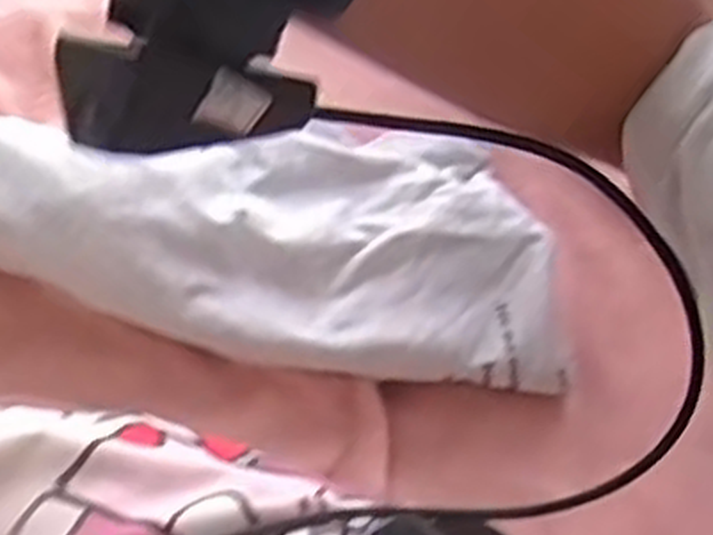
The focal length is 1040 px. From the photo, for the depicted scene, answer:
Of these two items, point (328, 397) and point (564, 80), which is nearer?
point (564, 80)

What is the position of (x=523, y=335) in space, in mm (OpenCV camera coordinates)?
(90, 37, 556)

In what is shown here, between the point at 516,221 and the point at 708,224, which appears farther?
the point at 516,221

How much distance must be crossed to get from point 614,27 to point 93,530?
25.9 cm

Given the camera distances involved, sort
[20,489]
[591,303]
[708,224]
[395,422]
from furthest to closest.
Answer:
1. [591,303]
2. [395,422]
3. [20,489]
4. [708,224]

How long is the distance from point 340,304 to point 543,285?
112 millimetres

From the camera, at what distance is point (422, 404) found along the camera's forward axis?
0.56 meters

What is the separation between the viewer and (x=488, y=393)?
0.56 m

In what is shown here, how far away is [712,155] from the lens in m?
0.31

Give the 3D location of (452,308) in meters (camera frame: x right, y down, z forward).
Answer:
(0.052, 0.022, 0.558)

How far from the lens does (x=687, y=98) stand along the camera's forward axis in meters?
0.33

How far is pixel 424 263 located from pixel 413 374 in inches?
2.35

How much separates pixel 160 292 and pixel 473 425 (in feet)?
0.58

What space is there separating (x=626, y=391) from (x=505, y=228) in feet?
0.39

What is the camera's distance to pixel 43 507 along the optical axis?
1.326 feet

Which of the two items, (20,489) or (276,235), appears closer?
(20,489)

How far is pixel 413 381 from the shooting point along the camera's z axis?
561mm

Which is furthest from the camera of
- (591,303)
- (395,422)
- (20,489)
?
(591,303)

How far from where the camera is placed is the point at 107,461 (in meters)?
0.42

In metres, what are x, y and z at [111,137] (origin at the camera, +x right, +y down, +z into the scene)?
(-0.060, -0.032, 0.265)

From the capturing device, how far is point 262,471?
43.6cm

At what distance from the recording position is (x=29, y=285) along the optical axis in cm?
54.3

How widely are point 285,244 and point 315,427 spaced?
0.323 feet
